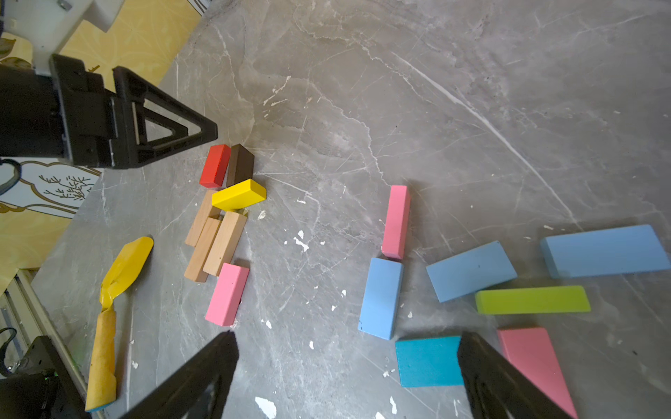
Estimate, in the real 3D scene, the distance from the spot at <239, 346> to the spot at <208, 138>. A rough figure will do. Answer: 21 cm
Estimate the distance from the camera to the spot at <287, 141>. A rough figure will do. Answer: 33 cm
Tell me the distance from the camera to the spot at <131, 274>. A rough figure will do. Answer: 32 cm
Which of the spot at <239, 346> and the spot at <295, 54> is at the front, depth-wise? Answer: the spot at <239, 346>
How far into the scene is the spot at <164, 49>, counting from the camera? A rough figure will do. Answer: 54 cm
